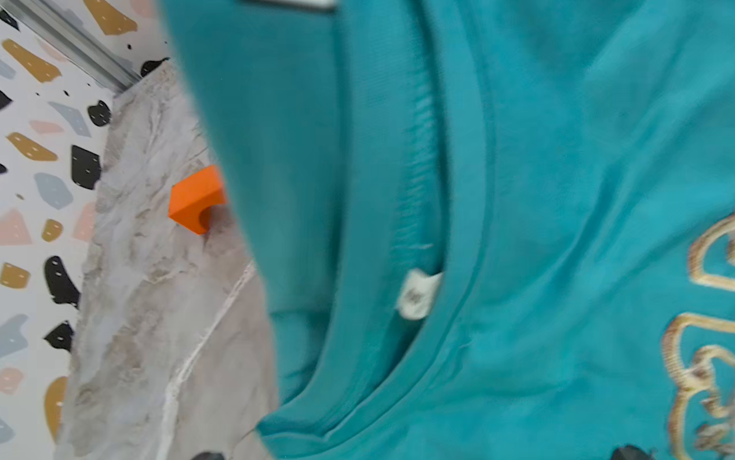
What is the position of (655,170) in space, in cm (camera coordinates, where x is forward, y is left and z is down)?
(14.4, -11.7, -2.3)

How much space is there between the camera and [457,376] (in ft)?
0.51

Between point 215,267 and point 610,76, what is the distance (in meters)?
0.28

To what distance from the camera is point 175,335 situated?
0.972 ft

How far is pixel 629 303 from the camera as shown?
5.94 inches

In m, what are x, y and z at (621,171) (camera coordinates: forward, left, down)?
(0.145, -0.103, -0.022)

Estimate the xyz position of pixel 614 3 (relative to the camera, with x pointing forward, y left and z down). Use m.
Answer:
(0.120, -0.082, -0.070)

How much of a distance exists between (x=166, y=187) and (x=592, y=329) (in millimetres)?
375

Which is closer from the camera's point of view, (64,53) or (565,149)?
(565,149)

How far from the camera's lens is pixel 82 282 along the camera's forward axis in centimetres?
38.9

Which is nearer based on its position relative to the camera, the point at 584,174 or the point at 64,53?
the point at 584,174

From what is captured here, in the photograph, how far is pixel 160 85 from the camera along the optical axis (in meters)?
0.50

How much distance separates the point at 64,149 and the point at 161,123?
115mm

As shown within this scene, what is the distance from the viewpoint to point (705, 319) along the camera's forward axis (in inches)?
5.55

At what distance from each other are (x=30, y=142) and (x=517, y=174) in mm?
508

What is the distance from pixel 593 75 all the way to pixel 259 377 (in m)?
0.23

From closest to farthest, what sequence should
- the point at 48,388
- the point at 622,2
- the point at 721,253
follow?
the point at 622,2
the point at 721,253
the point at 48,388

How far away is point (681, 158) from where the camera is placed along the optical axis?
0.14m

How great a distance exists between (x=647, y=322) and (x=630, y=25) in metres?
0.11

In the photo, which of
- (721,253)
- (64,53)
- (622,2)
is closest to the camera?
(622,2)

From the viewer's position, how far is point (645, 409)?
0.459 feet

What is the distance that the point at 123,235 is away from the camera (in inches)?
15.43

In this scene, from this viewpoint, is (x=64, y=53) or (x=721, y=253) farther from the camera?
(x=64, y=53)
